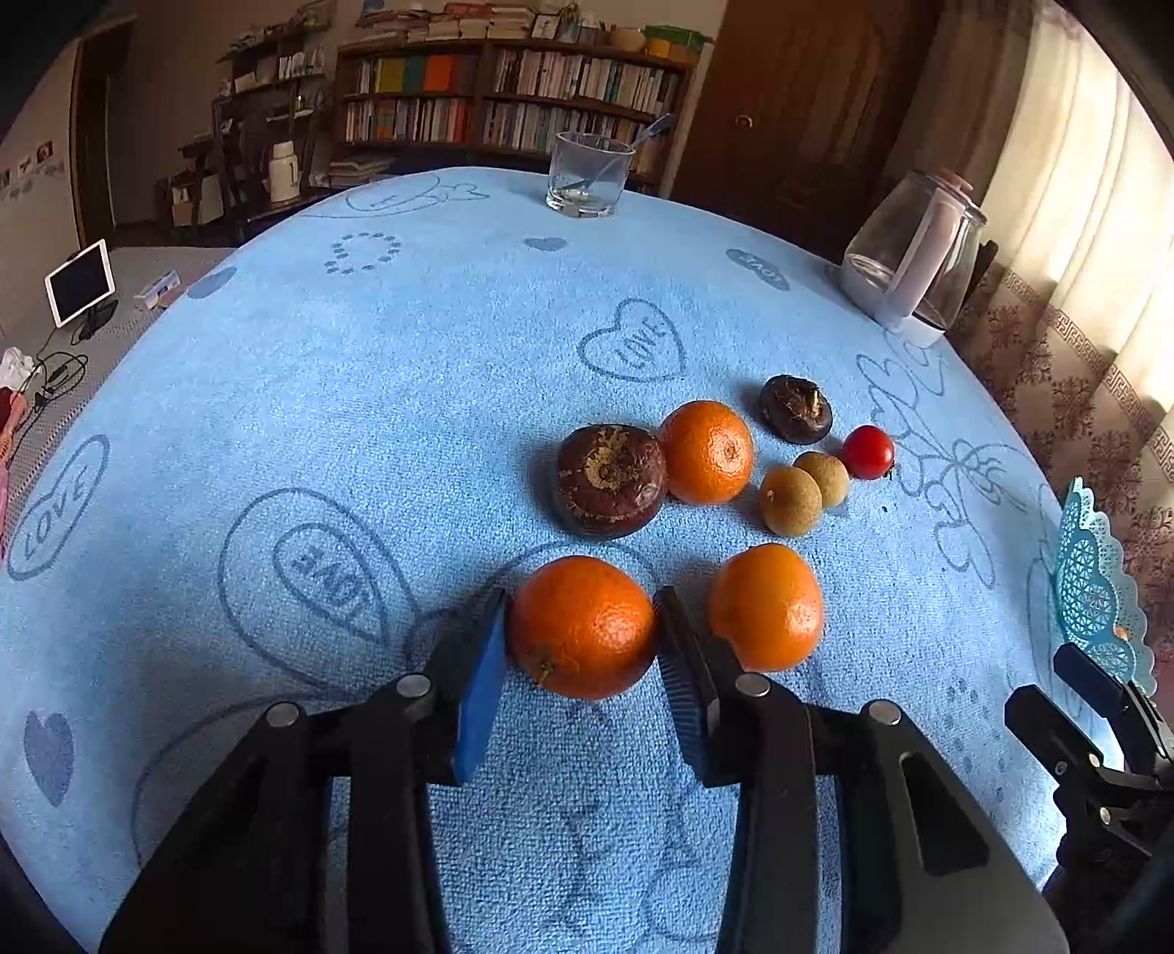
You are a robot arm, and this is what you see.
Across the image, toward the cherry tomato @ (868, 453), which way does the brown mangosteen need to go? Left or right?

Right

The orange @ (582, 625) stays put; to reach it, must the dark fruit @ (795, 407) move farther from the camera or closer to it?

Closer

Is the brown mangosteen broader than 2 centimeters? Yes or no?

Yes

